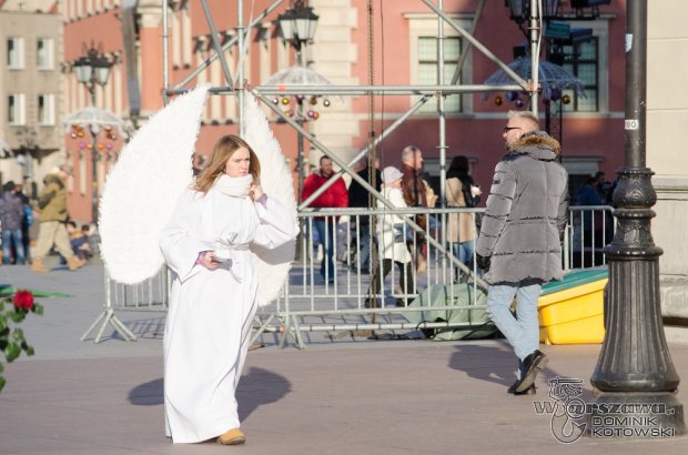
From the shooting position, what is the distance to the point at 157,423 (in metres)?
10.6

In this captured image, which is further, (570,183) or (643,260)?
(570,183)

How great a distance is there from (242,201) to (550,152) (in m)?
2.50

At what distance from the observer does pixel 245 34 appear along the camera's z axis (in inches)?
602

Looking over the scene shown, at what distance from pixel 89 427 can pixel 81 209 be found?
61654mm

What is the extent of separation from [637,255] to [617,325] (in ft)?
1.29

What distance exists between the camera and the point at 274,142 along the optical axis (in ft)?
44.5

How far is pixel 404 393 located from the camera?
11750 mm

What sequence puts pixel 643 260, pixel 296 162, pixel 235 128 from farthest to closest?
pixel 235 128
pixel 296 162
pixel 643 260

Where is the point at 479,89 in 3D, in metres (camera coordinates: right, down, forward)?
(1.14, -1.16, 15.52)

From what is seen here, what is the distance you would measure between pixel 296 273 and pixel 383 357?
6786mm

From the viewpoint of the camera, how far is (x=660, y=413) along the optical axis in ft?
31.6

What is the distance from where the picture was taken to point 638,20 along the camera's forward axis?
9602mm

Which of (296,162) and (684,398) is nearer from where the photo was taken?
(684,398)

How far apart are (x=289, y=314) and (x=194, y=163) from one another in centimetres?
3230

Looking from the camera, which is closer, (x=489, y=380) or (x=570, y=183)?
(x=489, y=380)

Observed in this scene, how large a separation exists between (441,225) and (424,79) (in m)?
25.4

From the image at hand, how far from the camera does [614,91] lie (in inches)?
1679

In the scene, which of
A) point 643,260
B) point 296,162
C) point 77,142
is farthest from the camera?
point 77,142

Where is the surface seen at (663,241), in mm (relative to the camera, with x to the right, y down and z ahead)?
(2570, 112, 14875)

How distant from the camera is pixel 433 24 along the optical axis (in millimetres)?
41688

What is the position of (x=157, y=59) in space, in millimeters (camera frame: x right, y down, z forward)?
(-5534, -4976, 54656)

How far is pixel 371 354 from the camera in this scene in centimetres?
1431
